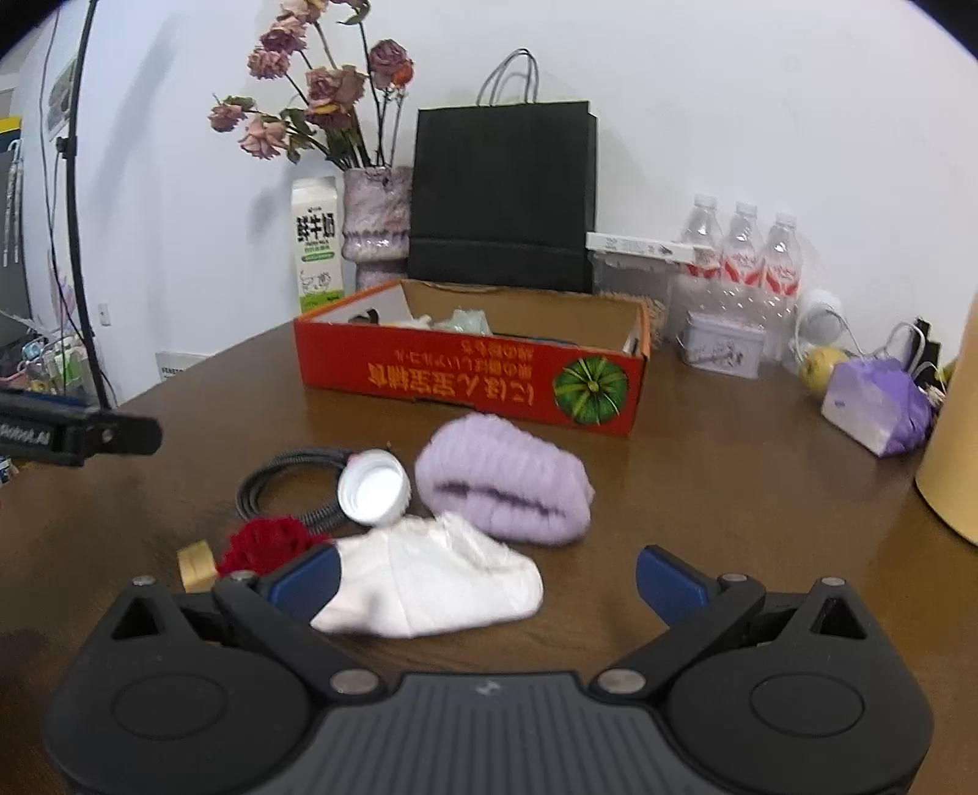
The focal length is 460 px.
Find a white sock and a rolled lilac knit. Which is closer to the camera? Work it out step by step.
White sock: pixel (428, 587), depth ≈ 20.5 cm
Rolled lilac knit: pixel (505, 480), depth ≈ 23.4 cm
Depths: 20.5 < 23.4
Answer: white sock
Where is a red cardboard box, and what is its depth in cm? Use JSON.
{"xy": [465, 380], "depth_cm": 37.9}
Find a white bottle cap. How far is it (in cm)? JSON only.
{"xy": [373, 487], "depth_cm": 24.8}
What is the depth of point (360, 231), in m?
0.60
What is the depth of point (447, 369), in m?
0.38
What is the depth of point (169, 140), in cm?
75.6
